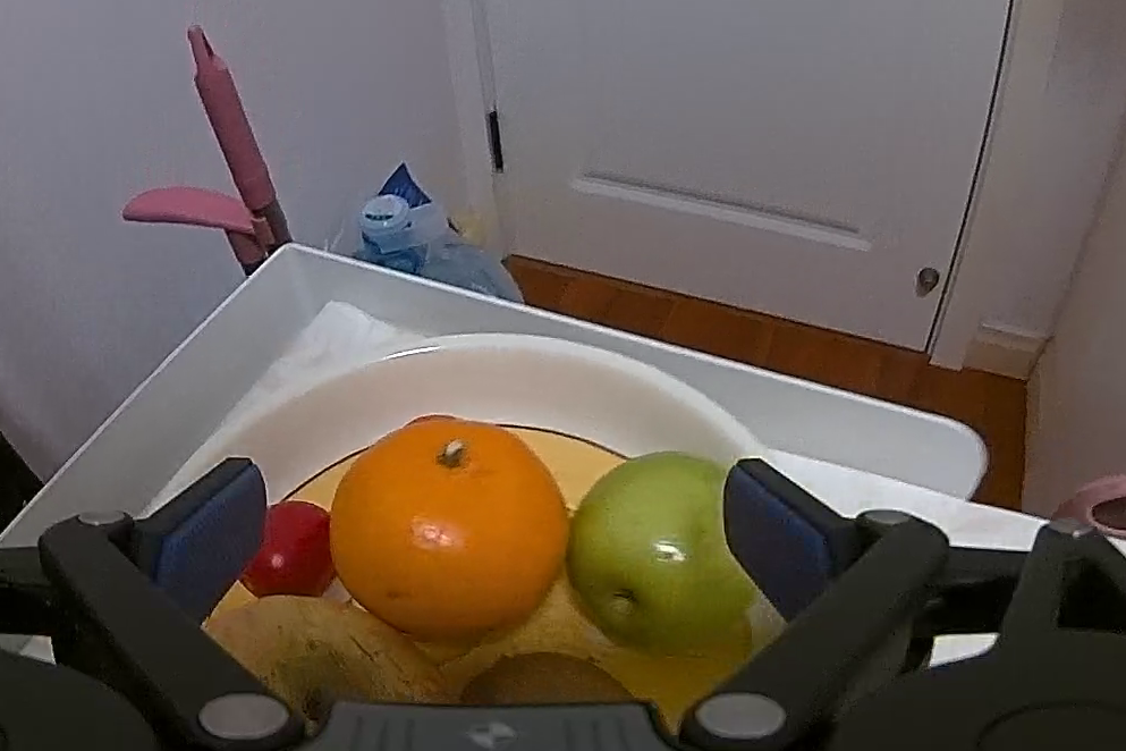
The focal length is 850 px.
If the green apple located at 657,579 got shoved toward the big orange located at 449,517, would it move to the right from the camera's view? -> No
Suppose the big orange located at 449,517 and the green apple switched positions. On which side of the green apple would the big orange located at 449,517 then be, left or right? -> Right
